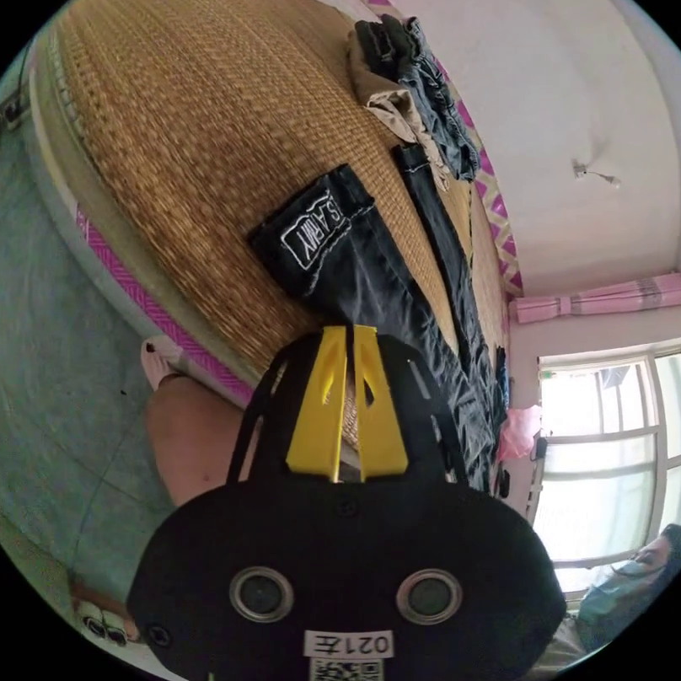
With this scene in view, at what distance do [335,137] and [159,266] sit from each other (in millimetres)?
302

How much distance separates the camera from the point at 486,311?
1.102 m

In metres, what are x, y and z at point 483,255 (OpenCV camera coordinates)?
(0.878, -0.514, 1.245)

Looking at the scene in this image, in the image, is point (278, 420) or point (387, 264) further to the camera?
point (387, 264)

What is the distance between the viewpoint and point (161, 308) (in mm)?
154

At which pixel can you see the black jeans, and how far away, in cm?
(367, 275), 27.7 cm

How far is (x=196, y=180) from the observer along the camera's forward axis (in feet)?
0.466

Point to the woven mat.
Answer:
(199,123)

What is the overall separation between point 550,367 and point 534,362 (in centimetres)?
20.6

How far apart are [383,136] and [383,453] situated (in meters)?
0.553

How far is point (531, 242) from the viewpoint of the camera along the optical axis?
196.6 cm

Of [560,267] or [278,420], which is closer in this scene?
[278,420]

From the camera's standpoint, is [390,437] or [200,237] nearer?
[390,437]

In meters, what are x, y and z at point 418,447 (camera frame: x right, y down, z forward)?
(0.024, 0.033, 0.067)

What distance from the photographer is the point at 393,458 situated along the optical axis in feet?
0.215

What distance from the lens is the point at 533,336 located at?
2.215 meters

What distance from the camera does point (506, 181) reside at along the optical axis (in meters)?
1.626

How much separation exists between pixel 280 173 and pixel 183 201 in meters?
0.110

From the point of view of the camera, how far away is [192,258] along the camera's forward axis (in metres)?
0.146
